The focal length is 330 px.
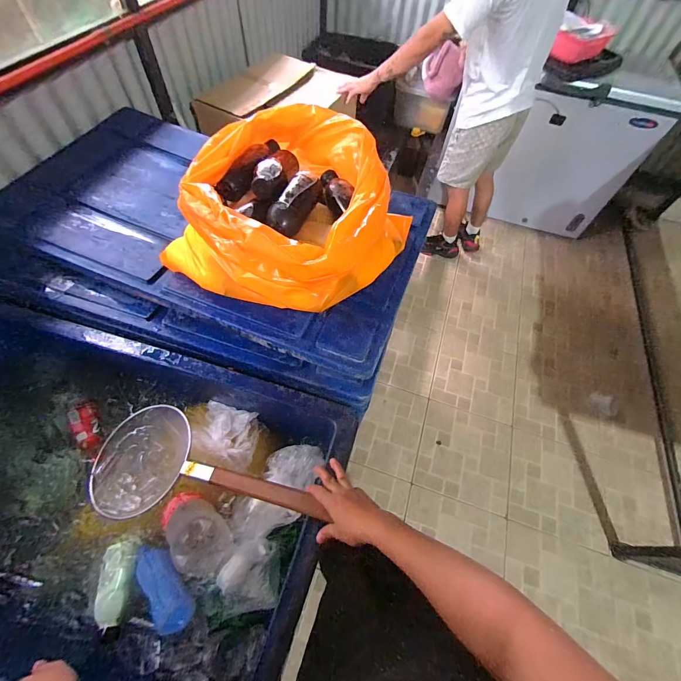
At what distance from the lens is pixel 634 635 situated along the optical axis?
1.150 meters

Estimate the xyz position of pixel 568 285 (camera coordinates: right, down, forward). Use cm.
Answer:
(131.5, -32.0, 191.2)

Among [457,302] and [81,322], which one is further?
[457,302]

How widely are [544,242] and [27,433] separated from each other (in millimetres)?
2550

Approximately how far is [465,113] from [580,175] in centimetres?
89.5

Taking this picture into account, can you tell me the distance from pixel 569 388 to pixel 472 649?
5.144 ft

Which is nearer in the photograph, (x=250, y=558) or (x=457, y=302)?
(x=250, y=558)

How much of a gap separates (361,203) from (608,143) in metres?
1.812

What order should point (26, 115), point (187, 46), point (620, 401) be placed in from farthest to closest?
1. point (620, 401)
2. point (187, 46)
3. point (26, 115)

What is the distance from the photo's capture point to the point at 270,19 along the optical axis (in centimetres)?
163.9

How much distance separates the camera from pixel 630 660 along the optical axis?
3.657ft

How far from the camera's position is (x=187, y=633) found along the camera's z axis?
61.6 centimetres

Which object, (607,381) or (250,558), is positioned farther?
(607,381)

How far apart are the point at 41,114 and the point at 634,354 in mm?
2526

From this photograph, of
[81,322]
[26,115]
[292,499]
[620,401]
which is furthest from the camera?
[620,401]

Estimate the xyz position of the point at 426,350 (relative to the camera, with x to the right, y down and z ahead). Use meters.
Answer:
(0.439, 0.049, 1.683)

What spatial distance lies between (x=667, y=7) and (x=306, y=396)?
2520mm

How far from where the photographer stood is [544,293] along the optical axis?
1.889 metres

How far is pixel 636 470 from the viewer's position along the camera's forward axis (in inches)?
55.67

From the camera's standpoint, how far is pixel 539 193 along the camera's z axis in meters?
1.934

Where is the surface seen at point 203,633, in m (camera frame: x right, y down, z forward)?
(-0.254, 0.544, 0.614)

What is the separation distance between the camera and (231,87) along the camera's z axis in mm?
1490

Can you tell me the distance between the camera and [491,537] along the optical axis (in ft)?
4.166
